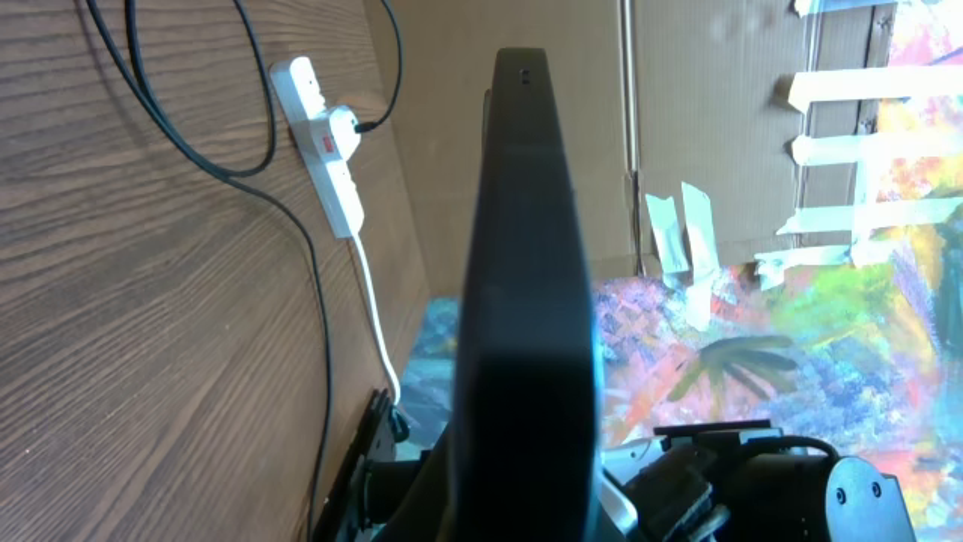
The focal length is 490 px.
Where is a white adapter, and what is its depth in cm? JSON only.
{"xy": [322, 125], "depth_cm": 51.1}
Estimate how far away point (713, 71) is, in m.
0.842
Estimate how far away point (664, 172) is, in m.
0.909
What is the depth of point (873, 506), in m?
0.217
